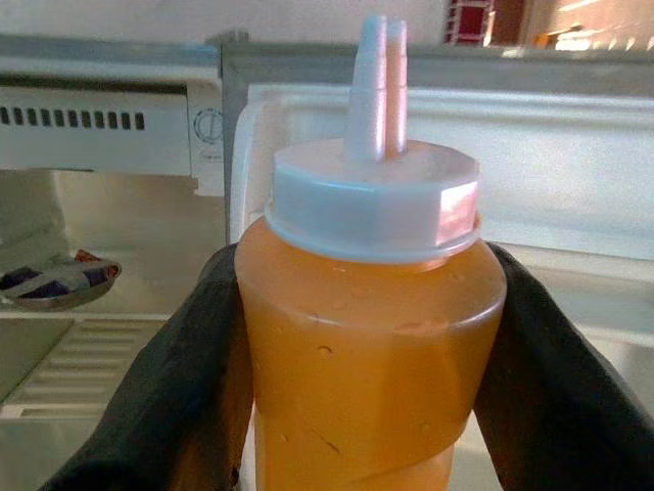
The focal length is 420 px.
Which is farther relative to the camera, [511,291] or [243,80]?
[243,80]

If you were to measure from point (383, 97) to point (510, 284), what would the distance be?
3.8cm

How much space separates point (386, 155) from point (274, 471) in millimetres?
64

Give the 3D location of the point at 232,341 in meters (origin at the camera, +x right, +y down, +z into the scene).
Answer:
(-0.014, 0.015, 0.063)

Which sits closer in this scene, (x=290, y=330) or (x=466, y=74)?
(x=290, y=330)

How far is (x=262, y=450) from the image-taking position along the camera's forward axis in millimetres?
81

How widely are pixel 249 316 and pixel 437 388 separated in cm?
3.2

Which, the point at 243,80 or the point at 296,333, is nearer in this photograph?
the point at 296,333

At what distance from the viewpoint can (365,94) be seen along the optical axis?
6.3cm

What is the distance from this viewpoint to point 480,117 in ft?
1.001

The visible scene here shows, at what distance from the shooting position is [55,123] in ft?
1.531

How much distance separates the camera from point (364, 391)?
0.064 metres

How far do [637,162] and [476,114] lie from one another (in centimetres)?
11.3

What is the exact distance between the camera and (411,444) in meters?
0.071

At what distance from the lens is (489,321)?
0.212ft

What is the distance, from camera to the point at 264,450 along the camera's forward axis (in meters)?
0.081

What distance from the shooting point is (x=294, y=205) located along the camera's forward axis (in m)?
0.063

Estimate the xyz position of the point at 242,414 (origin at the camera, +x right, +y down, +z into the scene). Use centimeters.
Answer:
(-1.4, 3.0, 7.1)

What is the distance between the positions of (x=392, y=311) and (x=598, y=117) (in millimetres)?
305

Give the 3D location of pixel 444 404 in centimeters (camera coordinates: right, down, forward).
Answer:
(2.0, 2.7, 6.8)
